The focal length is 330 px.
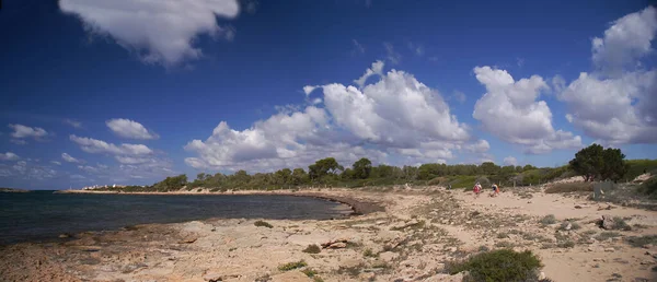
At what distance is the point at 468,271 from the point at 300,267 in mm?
6703

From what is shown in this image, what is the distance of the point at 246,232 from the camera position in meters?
22.2

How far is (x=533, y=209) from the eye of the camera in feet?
71.6

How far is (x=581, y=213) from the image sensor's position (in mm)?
17688

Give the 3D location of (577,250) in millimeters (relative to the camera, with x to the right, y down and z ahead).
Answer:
(7648, 3379, 10070)

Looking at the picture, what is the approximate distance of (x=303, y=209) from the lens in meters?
52.0

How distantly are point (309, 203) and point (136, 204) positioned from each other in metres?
32.8

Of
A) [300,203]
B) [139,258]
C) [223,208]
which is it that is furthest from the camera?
[300,203]

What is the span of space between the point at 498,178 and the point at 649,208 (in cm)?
5708

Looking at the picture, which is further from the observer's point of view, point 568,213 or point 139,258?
point 568,213

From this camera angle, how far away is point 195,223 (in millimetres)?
25672

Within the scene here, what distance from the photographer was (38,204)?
5691 centimetres

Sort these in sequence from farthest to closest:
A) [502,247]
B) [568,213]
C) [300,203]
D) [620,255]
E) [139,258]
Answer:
[300,203], [568,213], [139,258], [502,247], [620,255]

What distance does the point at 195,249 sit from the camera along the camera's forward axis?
17375 mm

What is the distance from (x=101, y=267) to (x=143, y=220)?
22.9 metres

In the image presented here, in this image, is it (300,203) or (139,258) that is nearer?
(139,258)

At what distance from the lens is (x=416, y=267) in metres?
11.3

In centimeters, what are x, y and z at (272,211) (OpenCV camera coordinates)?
(-818, 1025, 4759)

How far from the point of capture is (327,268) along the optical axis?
1308cm

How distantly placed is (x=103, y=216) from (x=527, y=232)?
41234 mm

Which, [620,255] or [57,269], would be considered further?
[57,269]

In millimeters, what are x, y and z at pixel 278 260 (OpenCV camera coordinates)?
(-2195, 5283, 14453)

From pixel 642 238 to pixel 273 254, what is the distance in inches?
541
